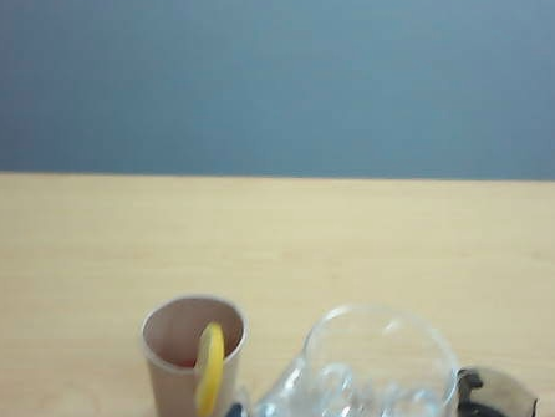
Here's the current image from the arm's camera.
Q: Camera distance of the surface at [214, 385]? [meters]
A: approx. 0.341 m
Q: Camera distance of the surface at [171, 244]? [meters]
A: approx. 0.653 m
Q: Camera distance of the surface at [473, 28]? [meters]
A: approx. 1.616 m
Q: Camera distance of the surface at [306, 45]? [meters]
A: approx. 1.566 m
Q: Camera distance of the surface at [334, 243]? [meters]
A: approx. 0.673 m
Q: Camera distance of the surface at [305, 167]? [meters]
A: approx. 1.764 m
